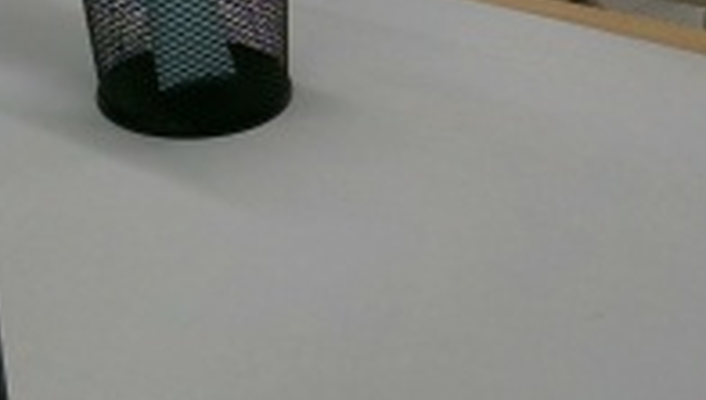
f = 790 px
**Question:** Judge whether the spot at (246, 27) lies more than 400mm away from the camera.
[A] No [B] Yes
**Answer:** A

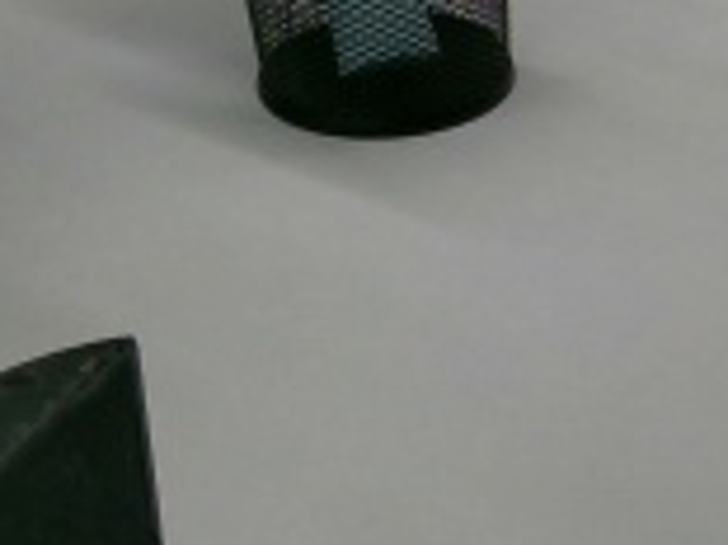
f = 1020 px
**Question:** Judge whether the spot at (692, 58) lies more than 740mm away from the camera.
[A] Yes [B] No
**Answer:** B

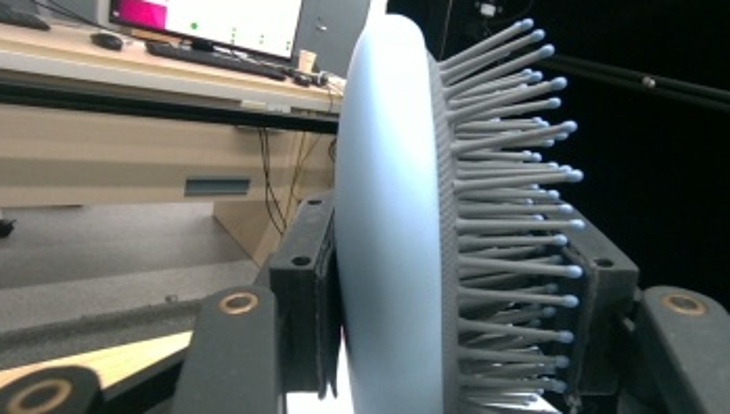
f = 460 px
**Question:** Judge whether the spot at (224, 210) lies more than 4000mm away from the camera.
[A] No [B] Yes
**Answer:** A

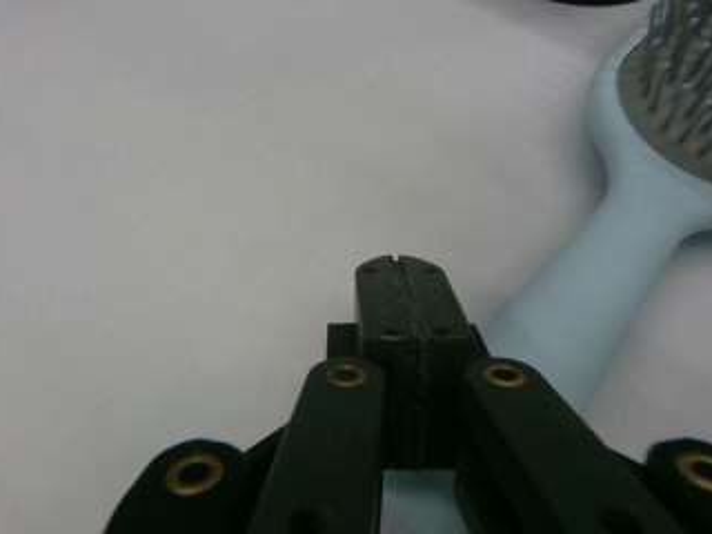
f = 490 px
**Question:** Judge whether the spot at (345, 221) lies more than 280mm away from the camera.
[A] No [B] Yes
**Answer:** A

